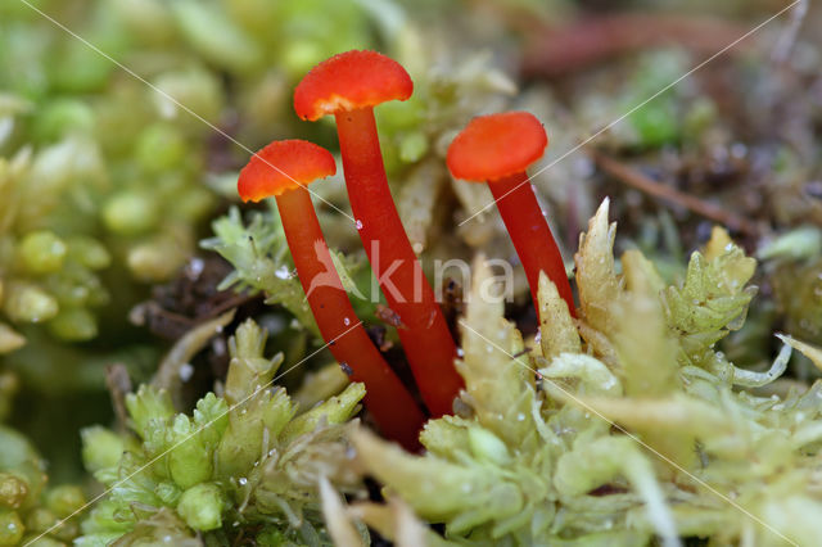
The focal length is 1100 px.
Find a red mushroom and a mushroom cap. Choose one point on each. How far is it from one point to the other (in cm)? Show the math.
Red mushroom: at (379, 208), depth ≈ 9.8 cm
Mushroom cap: at (351, 84), depth ≈ 9.2 cm
Gap across the image ≈ 1.0 cm
Depth gap = 9.8 - 9.2 = 0.6 cm
Distance = sqrt(gap across the image^2 + depth gap^2) = sqrt(1.0^2 + 0.6^2) = 1.2 cm
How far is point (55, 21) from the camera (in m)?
0.143
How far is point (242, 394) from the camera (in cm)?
10.0
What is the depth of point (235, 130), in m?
0.138
